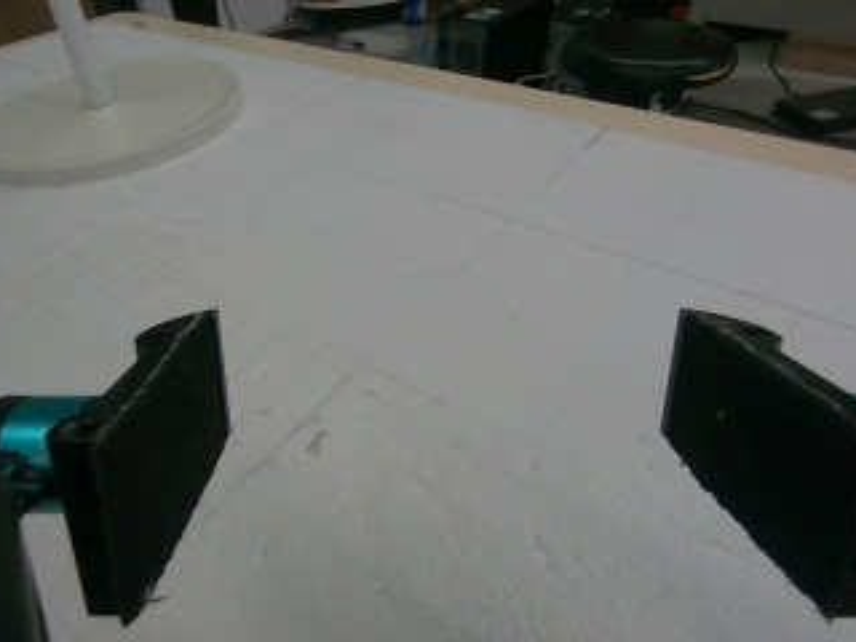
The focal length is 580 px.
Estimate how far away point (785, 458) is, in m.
0.07
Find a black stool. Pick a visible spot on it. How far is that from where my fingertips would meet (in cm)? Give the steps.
Where the fingertips would meet: pixel (430, 365), depth ≈ 11.2 cm
Black stool: pixel (637, 60), depth ≈ 98.4 cm
Ahead = object depth − fingertip depth = 98.4 − 11.2 = 87.2 cm
Right of the fingertips ≈ 42.6 cm
Down from the fingertips ≈ -45.6 cm
Straight-line distance = √(ahead² + right² + down²) = √(87.2² + 42.6² + (-45.6)²) = 107.2 cm
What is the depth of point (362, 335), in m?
0.24
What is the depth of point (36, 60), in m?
0.56
